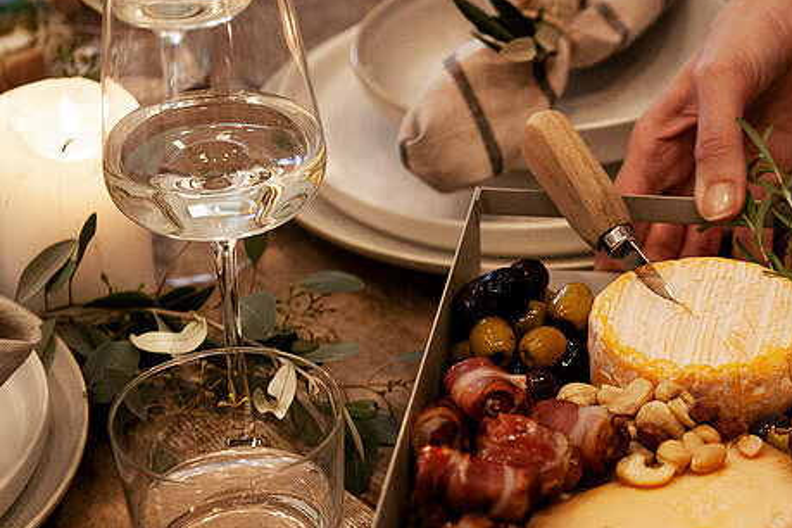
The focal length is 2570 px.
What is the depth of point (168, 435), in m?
1.070
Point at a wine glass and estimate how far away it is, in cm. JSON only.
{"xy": [207, 88], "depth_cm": 108.7}
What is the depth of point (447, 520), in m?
0.986
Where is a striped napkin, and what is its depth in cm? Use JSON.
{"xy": [570, 35], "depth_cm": 132.9}
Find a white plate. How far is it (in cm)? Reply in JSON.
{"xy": [587, 94], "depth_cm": 139.1}
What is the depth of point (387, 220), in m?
1.277
